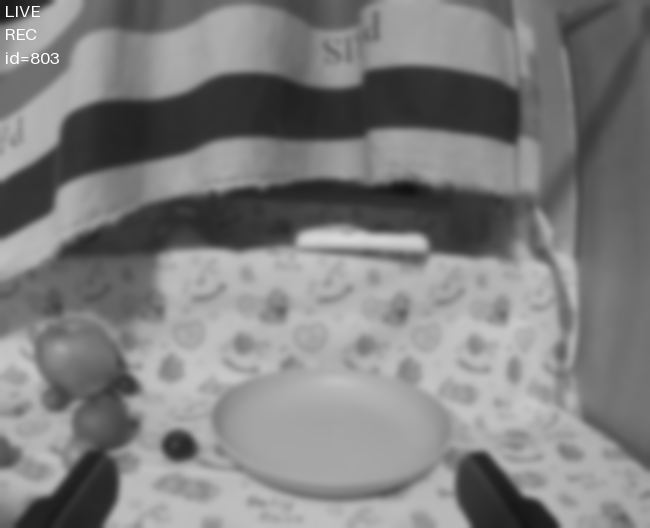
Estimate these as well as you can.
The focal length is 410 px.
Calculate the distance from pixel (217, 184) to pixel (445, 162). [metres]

0.210

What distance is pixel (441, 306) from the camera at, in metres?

0.448

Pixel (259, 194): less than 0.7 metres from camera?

Yes

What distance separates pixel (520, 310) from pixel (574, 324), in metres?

0.072

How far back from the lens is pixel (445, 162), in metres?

0.367

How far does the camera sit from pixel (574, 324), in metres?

0.414

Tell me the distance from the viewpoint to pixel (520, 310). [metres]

0.459

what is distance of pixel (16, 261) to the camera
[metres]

0.334

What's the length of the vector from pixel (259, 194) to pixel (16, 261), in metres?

0.326

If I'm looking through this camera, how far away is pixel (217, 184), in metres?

0.356

